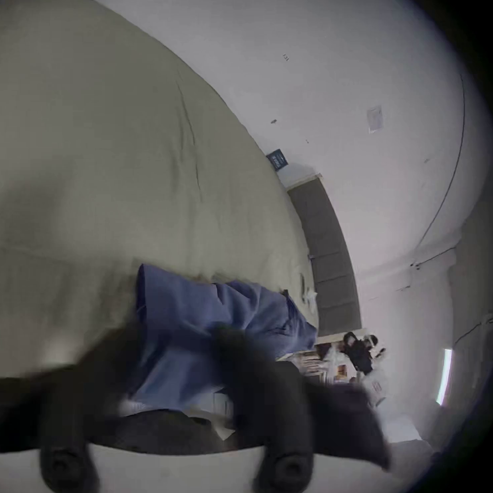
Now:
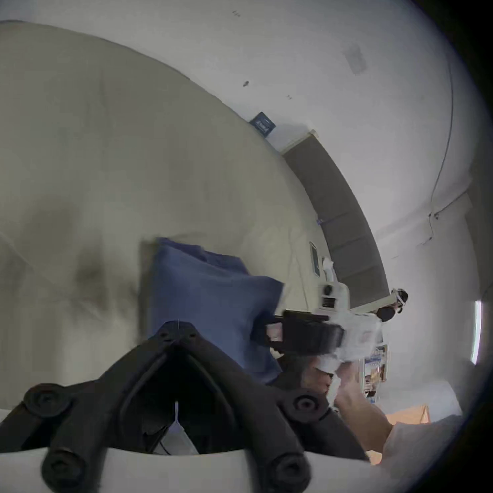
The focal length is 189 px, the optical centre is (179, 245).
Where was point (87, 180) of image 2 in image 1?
[192, 198]
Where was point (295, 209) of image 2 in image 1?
[293, 243]
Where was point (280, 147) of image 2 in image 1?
[286, 183]
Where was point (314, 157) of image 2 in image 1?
[316, 198]
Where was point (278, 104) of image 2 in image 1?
[295, 145]
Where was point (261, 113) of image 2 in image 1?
[278, 150]
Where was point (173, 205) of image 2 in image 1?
[234, 230]
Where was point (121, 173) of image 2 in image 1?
[208, 197]
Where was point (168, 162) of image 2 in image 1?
[230, 193]
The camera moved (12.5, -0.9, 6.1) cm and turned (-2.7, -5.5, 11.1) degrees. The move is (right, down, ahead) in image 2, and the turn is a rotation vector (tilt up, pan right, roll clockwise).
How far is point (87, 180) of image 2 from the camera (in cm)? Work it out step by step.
In image 1: (192, 198)
Lens distortion: too large to triangulate
Estimated depth ≈ 17.9 cm
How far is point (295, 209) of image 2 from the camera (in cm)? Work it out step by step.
In image 1: (293, 243)
Lens distortion: too large to triangulate
Estimated depth ≈ 67.9 cm
